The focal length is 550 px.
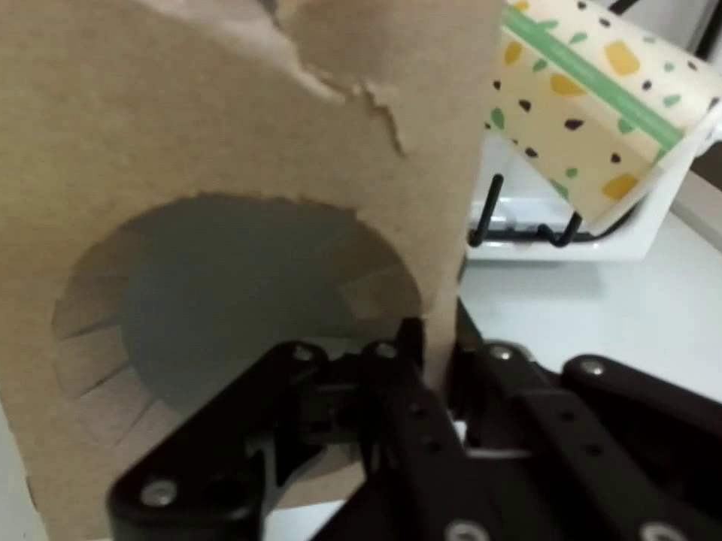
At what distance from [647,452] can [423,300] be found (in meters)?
0.054

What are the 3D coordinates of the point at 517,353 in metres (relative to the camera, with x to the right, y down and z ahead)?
(0.036, 0.019, 0.131)

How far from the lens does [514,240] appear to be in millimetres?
374

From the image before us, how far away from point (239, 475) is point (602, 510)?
5.3 cm

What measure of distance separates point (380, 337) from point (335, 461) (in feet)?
0.119

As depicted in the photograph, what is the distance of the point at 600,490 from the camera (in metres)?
0.079

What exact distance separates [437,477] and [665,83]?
20.8 cm

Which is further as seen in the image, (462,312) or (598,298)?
(598,298)

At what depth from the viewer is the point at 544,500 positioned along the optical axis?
88 mm

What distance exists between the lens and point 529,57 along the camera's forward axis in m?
0.237

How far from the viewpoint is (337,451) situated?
125 millimetres

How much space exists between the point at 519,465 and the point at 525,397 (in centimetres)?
1.3

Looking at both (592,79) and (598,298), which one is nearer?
(592,79)

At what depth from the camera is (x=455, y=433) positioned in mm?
94

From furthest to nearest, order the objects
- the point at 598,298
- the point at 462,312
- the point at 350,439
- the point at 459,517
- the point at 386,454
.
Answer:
1. the point at 598,298
2. the point at 462,312
3. the point at 350,439
4. the point at 386,454
5. the point at 459,517

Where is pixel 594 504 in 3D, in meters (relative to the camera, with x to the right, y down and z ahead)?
(0.032, 0.032, 0.077)

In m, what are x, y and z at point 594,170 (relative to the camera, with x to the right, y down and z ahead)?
(0.096, -0.041, 0.234)

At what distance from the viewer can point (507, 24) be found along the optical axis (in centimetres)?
24.3

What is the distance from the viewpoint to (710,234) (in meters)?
0.556

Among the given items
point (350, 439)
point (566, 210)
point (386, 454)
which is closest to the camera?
point (386, 454)

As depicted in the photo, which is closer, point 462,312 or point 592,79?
point 462,312

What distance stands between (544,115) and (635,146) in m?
0.037

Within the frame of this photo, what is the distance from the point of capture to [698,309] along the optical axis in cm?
44.7
